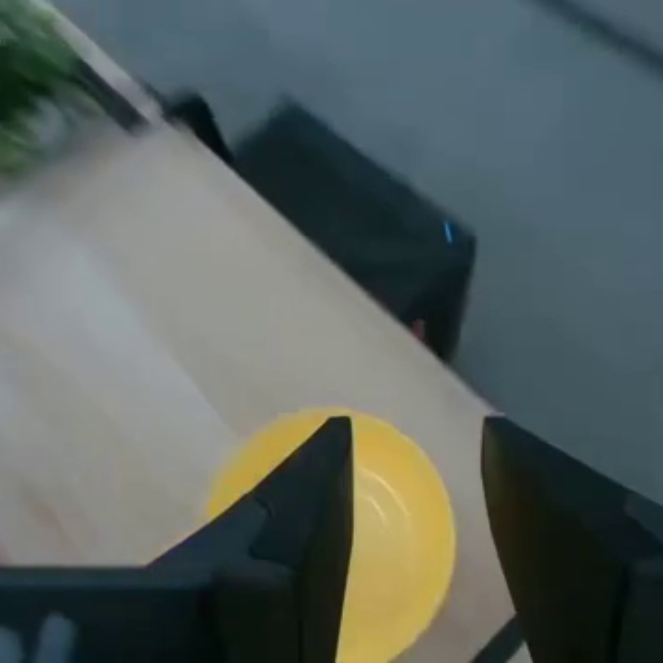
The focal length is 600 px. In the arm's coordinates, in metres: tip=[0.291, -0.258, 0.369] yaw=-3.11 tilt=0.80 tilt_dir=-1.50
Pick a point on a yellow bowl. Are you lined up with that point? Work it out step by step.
Yellow bowl: at (404, 523)
Going straight down, the gripper lands at: (401, 546)
Error right in the image ≈ 0.002 m
Error up in the image ≈ 0.010 m
Image right, in the arm's axes = (cos(yaw), sin(yaw)) = (cos(-3.11), sin(-3.11)) = (-1.000, -0.032)
Image up, in the arm's axes = (-sin(yaw), cos(yaw)) = (0.032, -1.000)
Move = error right * image right + error up * image up = 0.002 * (-1.000, -0.032) + 0.010 * (0.032, -1.000) = (-0.002, -0.010) m
Target = tip + move = (0.291, -0.258) + (-0.002, -0.010) = (0.289, -0.268) m
Distance to move = sqrt((-0.002)^2 + (-0.010)^2) = 0.010 m
Lined up (within 0.02 m)? 0.010 < 0.02, so yes
